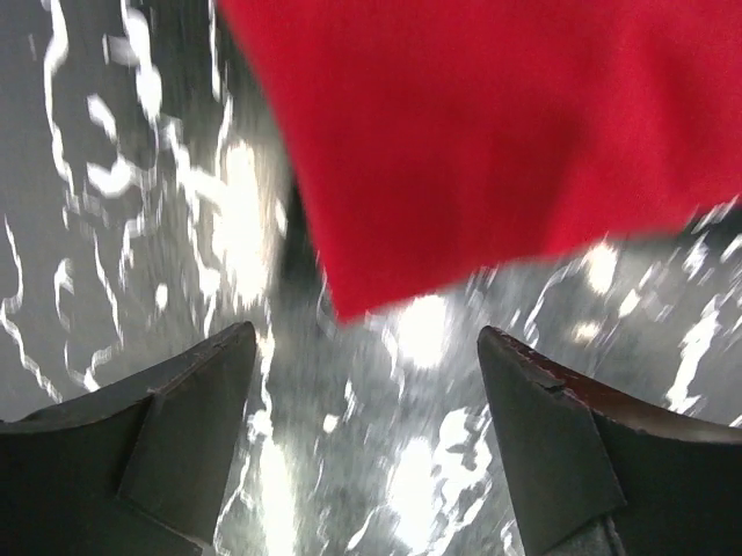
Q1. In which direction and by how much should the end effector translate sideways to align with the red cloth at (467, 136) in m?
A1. 0.03 meters right

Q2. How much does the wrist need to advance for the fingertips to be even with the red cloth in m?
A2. about 0.05 meters

